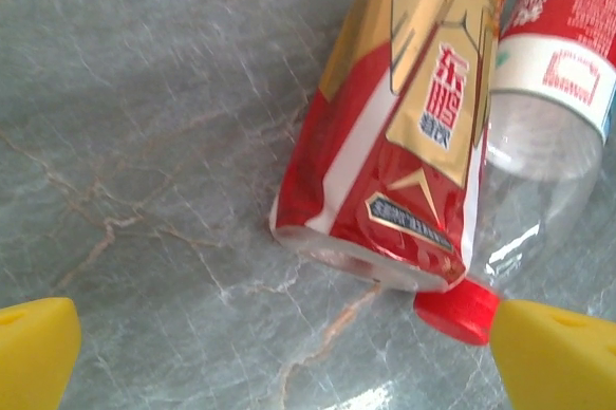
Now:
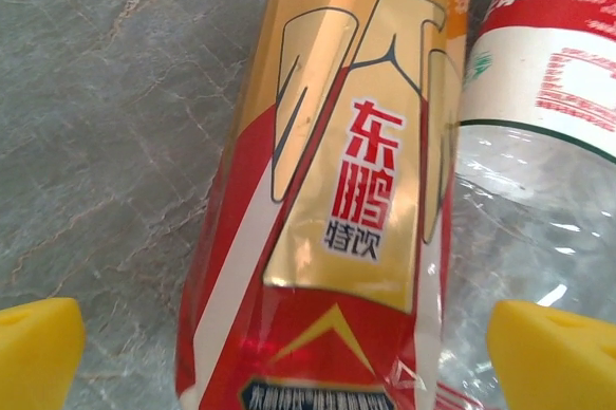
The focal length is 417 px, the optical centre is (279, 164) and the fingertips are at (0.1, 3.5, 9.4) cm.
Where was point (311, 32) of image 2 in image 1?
out of view
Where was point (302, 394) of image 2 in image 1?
[404, 214]
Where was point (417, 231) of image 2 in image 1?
[471, 137]
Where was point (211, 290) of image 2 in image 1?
[344, 141]
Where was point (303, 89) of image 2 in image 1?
[411, 30]
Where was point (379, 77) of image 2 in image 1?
[456, 35]
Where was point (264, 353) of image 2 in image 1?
[384, 182]
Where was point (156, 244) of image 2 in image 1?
[252, 152]
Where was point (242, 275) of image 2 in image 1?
[370, 133]
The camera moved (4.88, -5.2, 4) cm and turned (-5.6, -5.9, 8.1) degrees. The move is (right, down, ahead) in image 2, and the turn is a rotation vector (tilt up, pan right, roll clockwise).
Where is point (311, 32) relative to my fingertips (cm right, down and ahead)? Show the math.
In image 1: out of view, so can't triangulate
Estimated depth ≈ 10.2 cm
Right of the camera = (x - centre x) * depth / focal length = (311 - 279) * 10.2 / 417 = 0.8 cm
Down from the camera = (y - centre y) * depth / focal length = (32 - 164) * 10.2 / 417 = -3.2 cm
Offset = (right, down, depth) - fingertips = (0.8, -3.2, 10.2) - (0.1, 3.5, 9.4) = (0.7, -6.7, 0.8) cm
Between the fingers? no
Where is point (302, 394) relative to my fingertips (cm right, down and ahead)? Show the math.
In image 1: (404, 214)
Lens distortion: small
With the camera's turn undone = (404, 214) rotated by (5.6, 5.9, -8.1) degrees = (455, 152)
Shift in y = 152 - 394 = -242 px
Pixels from centre = 152 - 164 = -12 px
Depth = (focal length * move down - pixels from centre * move ahead) / shift = (417 * (-5.2) - (-12) * 4) / (-242) = (-2168.4 - (-48)) / (-242) = -2120.4 / (-242) = 8.8 cm
Right of the camera = (x - centre x) * depth / focal length = (302 - 279) * 8.8 / 417 = 0.5 cm
Down from the camera = (y - centre y) * depth / focal length = (394 - 164) * 8.8 / 417 = 4.9 cm
Offset = (right, down, depth) - fingertips = (0.5, 4.9, 8.8) - (0.1, 3.5, 9.4) = (0.4, 1.4, -0.6) cm
Between the fingers? maybe
